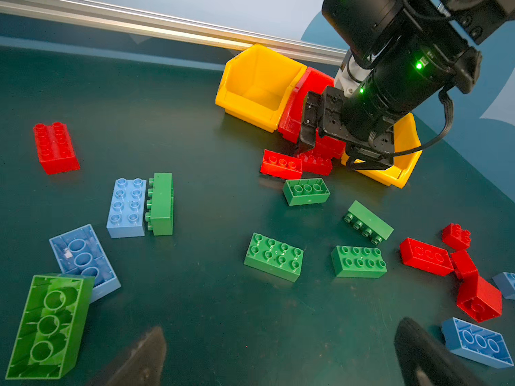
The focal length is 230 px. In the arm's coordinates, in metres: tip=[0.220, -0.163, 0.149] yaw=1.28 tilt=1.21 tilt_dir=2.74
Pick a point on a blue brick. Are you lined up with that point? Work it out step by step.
Blue brick: at (77, 247)
Spot straight below the gripper: (227, 381)
Error right in the image ≈ -0.150 m
Error up in the image ≈ 0.088 m
Image right, in the arm's axes = (cos(yaw), sin(yaw)) = (cos(1.28), sin(1.28)) = (0.287, 0.958)
Image up, in the arm's axes = (-sin(yaw), cos(yaw)) = (-0.958, 0.287)
Move = error right · image right + error up · image up = -0.150 · (0.287, 0.958) + 0.088 · (-0.958, 0.287) = (-0.127, -0.118) m
Goal = tip + move = (0.220, -0.163) + (-0.127, -0.118) = (0.093, -0.281) m
Length of the move = √((-0.127)² + (-0.118)²) = 0.173 m
Lined up (within 0.02 m)? 0.173 ≥ 0.02, so no
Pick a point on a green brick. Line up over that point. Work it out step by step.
Green brick: at (50, 332)
Spot straight below the gripper: (227, 381)
Error right in the image ≈ -0.134 m
Error up in the image ≈ 0.022 m
Image right, in the arm's axes = (cos(yaw), sin(yaw)) = (cos(1.28), sin(1.28)) = (0.287, 0.958)
Image up, in the arm's axes = (-sin(yaw), cos(yaw)) = (-0.958, 0.287)
Move = error right · image right + error up · image up = -0.134 · (0.287, 0.958) + 0.022 · (-0.958, 0.287) = (-0.060, -0.122) m
Goal = tip + move = (0.220, -0.163) + (-0.060, -0.122) = (0.160, -0.285) m
Length of the move = √((-0.060)² + (-0.122)²) = 0.136 m
Lined up to begin with (within 0.02 m)? 0.136 ≥ 0.02, so no
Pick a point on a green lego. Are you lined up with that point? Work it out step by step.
Green lego: at (304, 191)
Spot straight below the gripper: (227, 381)
Error right in the image ≈ 0.081 m
Error up in the image ≈ 0.208 m
Image right, in the arm's axes = (cos(yaw), sin(yaw)) = (cos(1.28), sin(1.28)) = (0.287, 0.958)
Image up, in the arm's axes = (-sin(yaw), cos(yaw)) = (-0.958, 0.287)
Move = error right · image right + error up · image up = 0.081 · (0.287, 0.958) + 0.208 · (-0.958, 0.287) = (-0.176, 0.137) m
Goal = tip + move = (0.220, -0.163) + (-0.176, 0.137) = (0.044, -0.026) m
Length of the move = √((-0.176)² + 0.137²) = 0.223 m
Lined up (within 0.02 m)? 0.223 ≥ 0.02, so no
